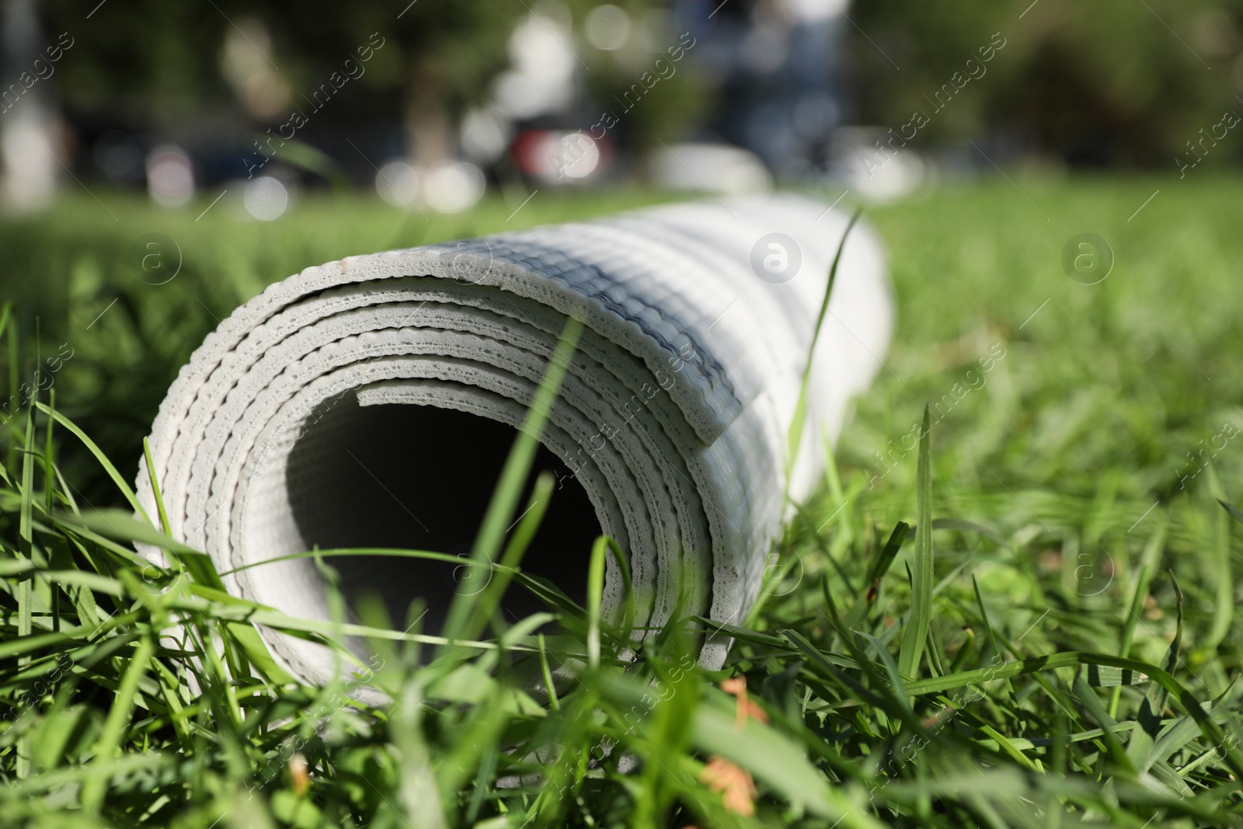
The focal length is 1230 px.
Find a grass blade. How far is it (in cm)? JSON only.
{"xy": [920, 563], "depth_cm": 25.2}
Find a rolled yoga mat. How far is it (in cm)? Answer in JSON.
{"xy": [461, 381], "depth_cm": 26.8}
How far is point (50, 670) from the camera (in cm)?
25.1
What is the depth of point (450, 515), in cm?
34.1
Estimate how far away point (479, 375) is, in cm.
26.6
